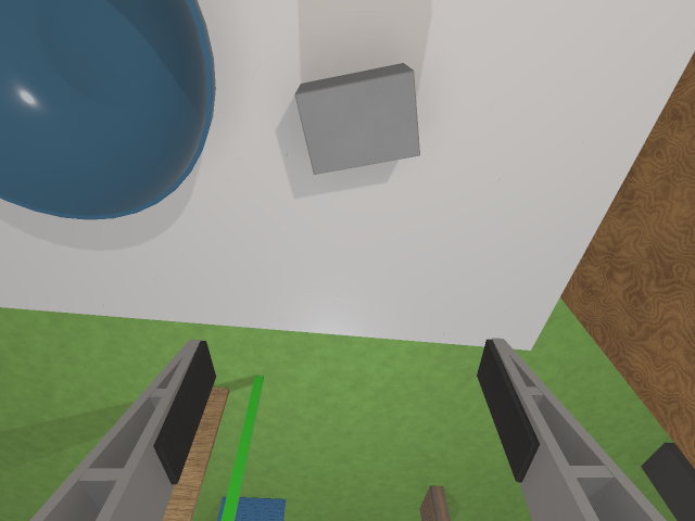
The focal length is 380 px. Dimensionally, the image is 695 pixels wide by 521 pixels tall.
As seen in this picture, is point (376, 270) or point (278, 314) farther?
point (278, 314)

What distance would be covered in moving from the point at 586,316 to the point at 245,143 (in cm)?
46.2

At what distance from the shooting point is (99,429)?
6.667ft

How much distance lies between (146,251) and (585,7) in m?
0.387

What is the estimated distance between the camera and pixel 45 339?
1672 millimetres

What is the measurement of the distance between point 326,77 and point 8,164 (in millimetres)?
218

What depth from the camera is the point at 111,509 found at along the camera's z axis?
5.7cm

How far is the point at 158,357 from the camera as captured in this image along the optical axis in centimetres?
174.6

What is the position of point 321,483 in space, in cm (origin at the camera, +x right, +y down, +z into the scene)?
(-16.0, 140.0, 237.6)

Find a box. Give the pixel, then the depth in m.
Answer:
(359, 118), 0.241 m

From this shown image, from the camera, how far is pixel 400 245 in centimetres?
34.6

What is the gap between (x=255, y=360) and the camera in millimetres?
1769

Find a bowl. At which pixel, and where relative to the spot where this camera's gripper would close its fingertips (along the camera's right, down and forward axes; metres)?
(101, 103), offset (-0.177, -0.137, 0.177)

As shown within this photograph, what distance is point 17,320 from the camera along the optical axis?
161.1 cm

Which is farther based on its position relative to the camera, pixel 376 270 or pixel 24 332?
pixel 24 332

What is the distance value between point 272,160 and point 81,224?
17.9cm

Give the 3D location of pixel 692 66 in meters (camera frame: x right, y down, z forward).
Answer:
(0.343, -0.193, 0.377)

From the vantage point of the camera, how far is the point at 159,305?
37.9cm

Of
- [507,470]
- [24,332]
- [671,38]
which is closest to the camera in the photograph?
[671,38]
